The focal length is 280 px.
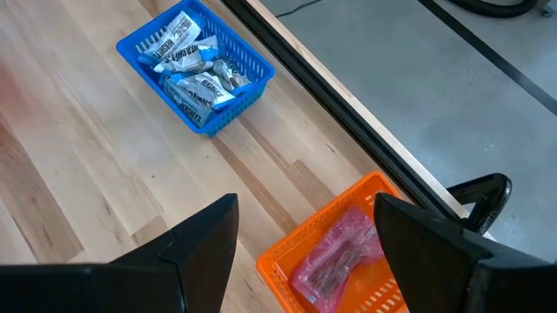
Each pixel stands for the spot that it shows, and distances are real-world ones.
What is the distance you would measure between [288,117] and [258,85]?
68 millimetres

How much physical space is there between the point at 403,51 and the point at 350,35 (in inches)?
11.38

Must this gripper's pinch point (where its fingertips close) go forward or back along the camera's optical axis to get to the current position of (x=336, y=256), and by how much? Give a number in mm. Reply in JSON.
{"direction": "forward", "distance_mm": 197}

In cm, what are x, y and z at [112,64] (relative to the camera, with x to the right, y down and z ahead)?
(-23.1, -12.4, 37.6)

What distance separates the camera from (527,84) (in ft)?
4.729

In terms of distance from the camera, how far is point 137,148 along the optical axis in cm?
34.2

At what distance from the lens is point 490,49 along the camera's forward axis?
4.916 feet

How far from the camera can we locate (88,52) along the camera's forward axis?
0.380m

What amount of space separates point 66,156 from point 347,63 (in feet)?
4.337

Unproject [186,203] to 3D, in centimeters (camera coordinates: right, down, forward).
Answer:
(-11.2, 5.4, 32.4)

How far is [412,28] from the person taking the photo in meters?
1.514

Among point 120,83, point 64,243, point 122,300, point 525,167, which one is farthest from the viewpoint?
point 525,167

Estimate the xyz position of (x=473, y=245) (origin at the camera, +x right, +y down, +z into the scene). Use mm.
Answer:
(44, 21, 66)

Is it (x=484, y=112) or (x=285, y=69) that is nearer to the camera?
(x=285, y=69)

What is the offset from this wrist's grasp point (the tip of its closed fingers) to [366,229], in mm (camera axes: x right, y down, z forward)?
(82, 64, 206)

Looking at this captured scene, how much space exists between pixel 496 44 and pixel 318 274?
1.798 metres

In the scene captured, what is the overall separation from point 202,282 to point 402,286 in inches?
2.36

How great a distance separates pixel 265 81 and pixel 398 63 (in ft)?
4.377

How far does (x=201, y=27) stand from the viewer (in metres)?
0.357

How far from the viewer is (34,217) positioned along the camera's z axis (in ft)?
1.020

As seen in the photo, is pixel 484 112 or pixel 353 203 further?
pixel 484 112

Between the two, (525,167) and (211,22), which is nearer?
(211,22)

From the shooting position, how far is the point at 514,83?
4.722ft

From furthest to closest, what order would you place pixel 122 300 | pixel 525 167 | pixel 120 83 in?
pixel 525 167, pixel 120 83, pixel 122 300

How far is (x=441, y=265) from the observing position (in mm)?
68

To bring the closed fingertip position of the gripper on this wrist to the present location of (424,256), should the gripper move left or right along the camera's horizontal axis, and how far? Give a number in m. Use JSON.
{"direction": "right", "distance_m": 0.027}

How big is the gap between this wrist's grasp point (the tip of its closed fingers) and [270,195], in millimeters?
226
